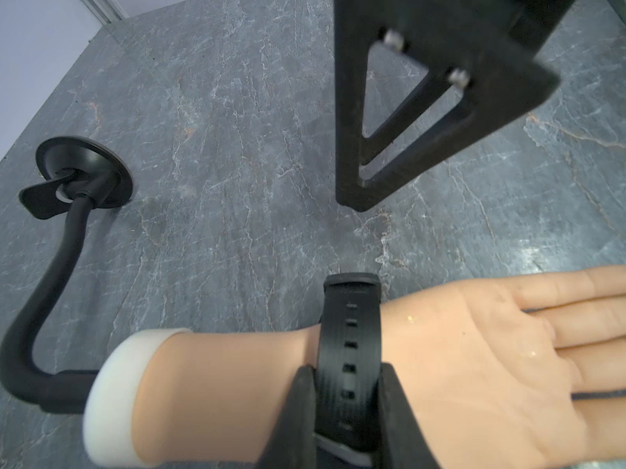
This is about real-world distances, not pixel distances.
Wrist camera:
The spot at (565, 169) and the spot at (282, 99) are 24 cm apart.
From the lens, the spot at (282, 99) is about 27 cm away.
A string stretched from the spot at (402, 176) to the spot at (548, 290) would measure 8 cm.
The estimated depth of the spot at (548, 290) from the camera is 11 cm.
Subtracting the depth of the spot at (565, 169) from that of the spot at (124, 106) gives 21 cm.
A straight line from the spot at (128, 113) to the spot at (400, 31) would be 39 cm long.
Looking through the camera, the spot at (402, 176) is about 10 cm away.
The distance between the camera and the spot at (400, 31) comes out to 6 cm.
